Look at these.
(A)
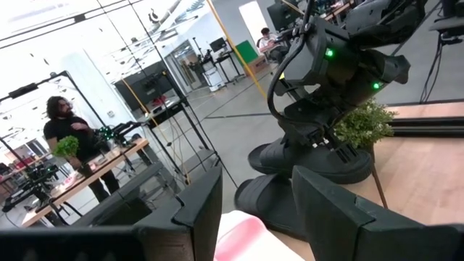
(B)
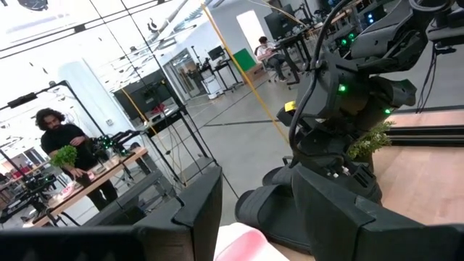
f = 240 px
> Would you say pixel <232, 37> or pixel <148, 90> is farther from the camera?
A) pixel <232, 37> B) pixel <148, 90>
A) pixel <232, 37>
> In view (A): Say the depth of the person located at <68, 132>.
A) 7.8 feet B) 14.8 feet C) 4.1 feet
A) 7.8 feet
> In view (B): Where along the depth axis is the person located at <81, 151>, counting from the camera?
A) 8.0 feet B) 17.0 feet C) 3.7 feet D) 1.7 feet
A) 8.0 feet
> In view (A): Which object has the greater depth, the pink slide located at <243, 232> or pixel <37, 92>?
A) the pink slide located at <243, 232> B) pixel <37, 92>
B) pixel <37, 92>
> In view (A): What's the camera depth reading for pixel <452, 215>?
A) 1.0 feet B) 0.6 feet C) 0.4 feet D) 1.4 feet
D) 1.4 feet
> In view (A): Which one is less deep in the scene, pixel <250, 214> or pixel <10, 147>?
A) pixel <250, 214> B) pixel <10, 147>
A) pixel <250, 214>
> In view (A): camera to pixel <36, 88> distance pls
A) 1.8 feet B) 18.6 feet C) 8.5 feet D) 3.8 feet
C) 8.5 feet
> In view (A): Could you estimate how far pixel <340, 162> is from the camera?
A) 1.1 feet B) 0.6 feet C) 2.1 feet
A) 1.1 feet
